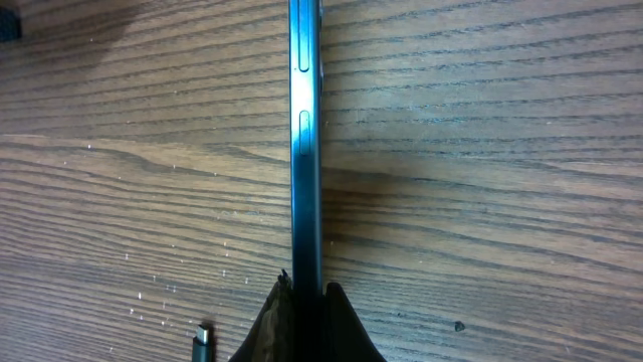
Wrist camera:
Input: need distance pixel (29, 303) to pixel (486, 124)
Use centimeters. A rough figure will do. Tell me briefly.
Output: My estimate is 27 cm.
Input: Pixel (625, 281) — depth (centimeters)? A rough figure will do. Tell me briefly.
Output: It's 13 cm away.
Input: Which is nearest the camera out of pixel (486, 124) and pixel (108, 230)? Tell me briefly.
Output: Pixel (486, 124), by the look of it.
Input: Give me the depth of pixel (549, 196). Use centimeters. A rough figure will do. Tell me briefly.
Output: I'd say 13 cm.
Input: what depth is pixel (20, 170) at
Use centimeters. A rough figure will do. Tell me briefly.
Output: Somewhere near 19 cm.
